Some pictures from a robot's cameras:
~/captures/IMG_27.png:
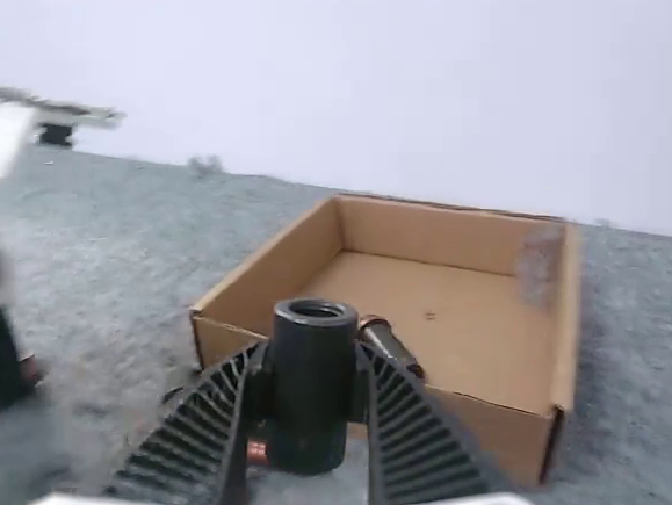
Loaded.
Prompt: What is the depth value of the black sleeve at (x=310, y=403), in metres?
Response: The depth is 0.105m.

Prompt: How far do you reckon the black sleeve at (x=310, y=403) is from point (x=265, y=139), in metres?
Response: 0.410m

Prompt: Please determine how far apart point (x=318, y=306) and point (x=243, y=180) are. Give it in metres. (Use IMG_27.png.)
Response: I get 0.405m.

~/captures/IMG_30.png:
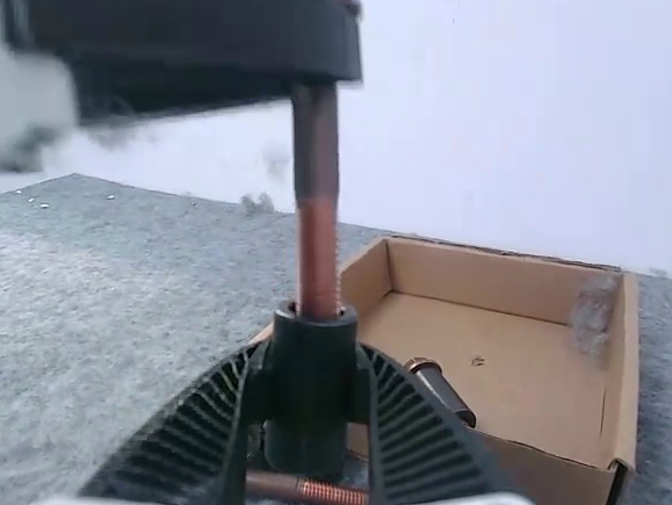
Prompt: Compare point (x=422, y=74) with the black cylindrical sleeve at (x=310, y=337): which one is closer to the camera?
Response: The black cylindrical sleeve at (x=310, y=337) is closest.

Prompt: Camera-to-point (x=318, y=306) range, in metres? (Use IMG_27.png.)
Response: The camera is 0.114m from point (x=318, y=306).

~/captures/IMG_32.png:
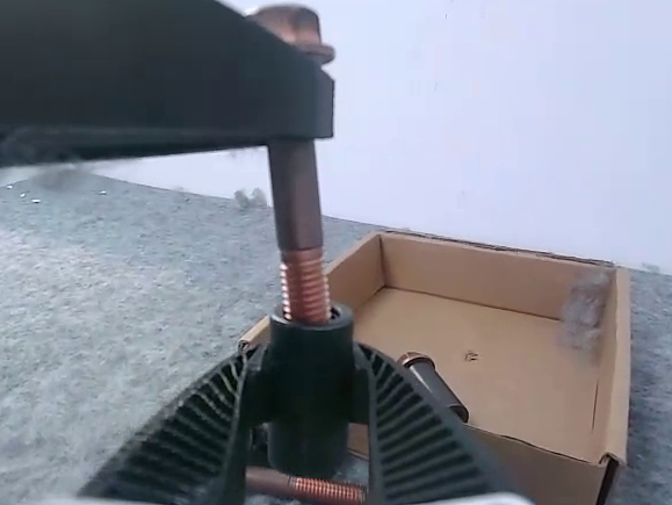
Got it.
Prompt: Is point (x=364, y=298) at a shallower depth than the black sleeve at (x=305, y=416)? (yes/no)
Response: no

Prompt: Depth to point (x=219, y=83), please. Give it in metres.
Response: That's 0.068m.

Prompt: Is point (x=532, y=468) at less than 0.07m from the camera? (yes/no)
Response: no

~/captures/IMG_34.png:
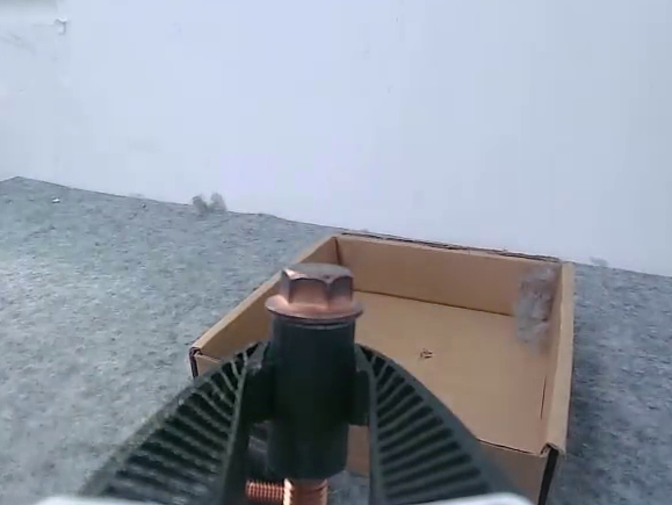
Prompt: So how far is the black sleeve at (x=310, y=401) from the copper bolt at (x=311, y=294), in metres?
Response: 0.022m or so.

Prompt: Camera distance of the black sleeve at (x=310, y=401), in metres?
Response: Approximately 0.106m.

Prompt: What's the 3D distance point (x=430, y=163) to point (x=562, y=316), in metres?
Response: They're about 0.217m apart.

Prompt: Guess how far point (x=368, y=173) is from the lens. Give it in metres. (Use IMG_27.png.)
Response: It's roughly 0.458m from the lens.

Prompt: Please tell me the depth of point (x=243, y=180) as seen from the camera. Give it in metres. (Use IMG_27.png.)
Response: It's roughly 0.501m from the lens.

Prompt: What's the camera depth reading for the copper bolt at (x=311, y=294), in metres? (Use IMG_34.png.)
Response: Maybe 0.105m.

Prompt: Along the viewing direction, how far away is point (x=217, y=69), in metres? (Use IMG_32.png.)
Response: Somewhere near 0.067m.

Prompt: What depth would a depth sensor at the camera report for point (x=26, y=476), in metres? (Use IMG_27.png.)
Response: 0.194m from the camera.

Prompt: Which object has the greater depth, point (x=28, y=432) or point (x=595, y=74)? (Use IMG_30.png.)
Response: The more distant is point (x=595, y=74).

